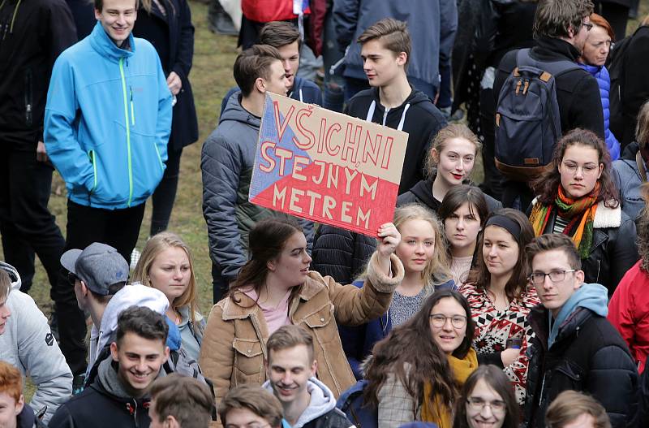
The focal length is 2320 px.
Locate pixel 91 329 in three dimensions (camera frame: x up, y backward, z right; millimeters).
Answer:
(-585, -11766, -1184)

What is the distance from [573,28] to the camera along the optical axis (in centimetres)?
1441

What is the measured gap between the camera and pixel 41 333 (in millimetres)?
10937

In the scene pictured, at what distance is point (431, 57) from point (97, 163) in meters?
3.83

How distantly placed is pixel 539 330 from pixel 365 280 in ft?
3.34

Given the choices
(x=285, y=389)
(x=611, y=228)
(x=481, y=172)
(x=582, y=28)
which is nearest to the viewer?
(x=285, y=389)

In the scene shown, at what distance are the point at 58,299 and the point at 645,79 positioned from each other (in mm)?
4517

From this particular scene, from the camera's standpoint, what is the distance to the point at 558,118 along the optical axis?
14.4 metres

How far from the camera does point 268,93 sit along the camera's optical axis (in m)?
11.2

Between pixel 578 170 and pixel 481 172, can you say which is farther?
pixel 481 172

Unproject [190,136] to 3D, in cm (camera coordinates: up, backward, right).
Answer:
(60, -1798, -104)

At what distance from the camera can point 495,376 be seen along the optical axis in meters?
9.80

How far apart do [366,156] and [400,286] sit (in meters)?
1.24

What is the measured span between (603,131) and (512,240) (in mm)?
2635

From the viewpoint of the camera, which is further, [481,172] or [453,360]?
[481,172]

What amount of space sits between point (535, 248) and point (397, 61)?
3.51 metres

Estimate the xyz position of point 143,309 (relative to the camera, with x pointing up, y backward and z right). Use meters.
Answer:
(-0.41, -9.98, -0.78)

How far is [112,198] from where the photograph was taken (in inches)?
556

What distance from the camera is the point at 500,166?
1473 centimetres

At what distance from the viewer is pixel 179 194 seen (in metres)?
21.9

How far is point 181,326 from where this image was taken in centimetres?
1174

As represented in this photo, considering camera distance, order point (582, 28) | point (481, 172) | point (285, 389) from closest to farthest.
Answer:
point (285, 389) → point (582, 28) → point (481, 172)
